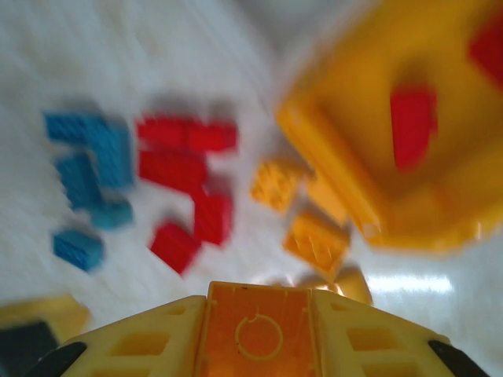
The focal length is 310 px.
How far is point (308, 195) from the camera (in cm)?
24.2
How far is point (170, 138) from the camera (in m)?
0.260
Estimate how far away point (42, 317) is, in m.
0.212
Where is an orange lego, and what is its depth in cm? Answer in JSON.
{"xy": [313, 239], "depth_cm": 24.5}
